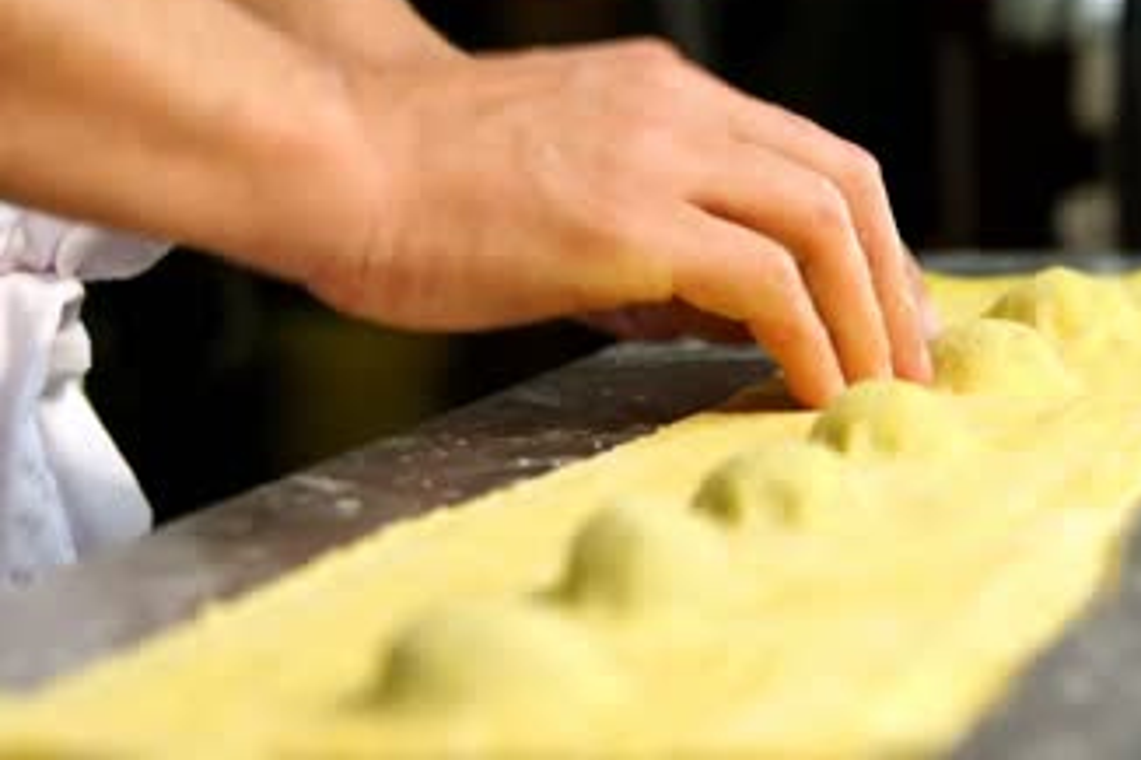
<question>Quick one: depth of the spot at pixel [393, 194]? A rough figure will do. Say it as you would aloud.</question>
<answer>eighty-seven centimetres</answer>
<question>Tell me whether the dough mound near [495, 660] is closer to the camera than the spot at pixel [649, 110].</question>
<answer>yes</answer>
<question>From this vantage point, how far off is the spot at pixel [519, 271]? A rough figure will do. Say it as you would aloud.</question>
<answer>eighty-nine centimetres</answer>
<question>What is the distance between the camera and the spot at pixel [383, 159]? A rough figure will do. Say it as you would aloud.</question>
<answer>eighty-seven centimetres</answer>
